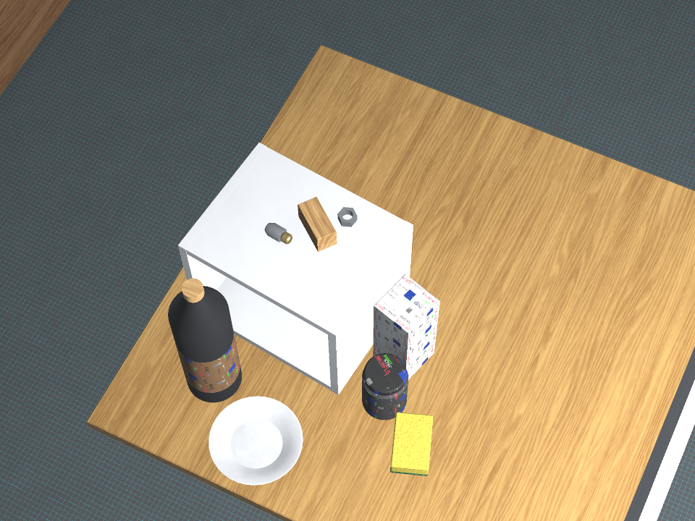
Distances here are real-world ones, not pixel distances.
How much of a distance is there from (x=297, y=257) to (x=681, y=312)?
25.76 inches

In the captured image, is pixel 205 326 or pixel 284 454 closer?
pixel 205 326

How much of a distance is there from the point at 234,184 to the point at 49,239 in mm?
1038

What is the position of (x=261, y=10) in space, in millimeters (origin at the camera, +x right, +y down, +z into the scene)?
(-209, -609, 3242)

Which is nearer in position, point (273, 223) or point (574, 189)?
point (273, 223)

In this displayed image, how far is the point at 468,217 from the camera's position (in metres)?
2.256

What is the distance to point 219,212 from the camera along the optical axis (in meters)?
2.008

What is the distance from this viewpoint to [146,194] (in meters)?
2.997

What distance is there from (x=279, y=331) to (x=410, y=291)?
26.9 centimetres

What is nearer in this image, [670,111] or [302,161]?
[302,161]

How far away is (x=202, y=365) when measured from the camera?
77.61 inches

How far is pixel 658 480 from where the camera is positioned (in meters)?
1.666

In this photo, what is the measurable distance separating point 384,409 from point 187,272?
368mm

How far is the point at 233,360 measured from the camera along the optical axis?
2020 mm

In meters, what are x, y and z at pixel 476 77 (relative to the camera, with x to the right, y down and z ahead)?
(0.303, -0.433, 3.141)

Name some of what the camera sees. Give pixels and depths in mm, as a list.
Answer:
- plate [255, 441]: 2065 mm
- box [406, 323]: 1954 mm

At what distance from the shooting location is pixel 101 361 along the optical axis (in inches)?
110.35

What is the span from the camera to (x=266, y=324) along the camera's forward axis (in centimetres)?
214.9
